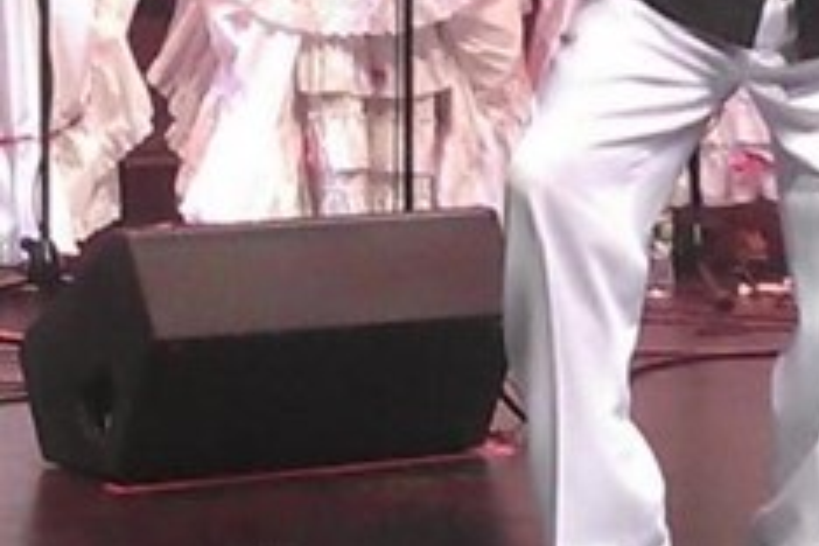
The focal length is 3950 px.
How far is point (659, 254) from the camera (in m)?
8.219
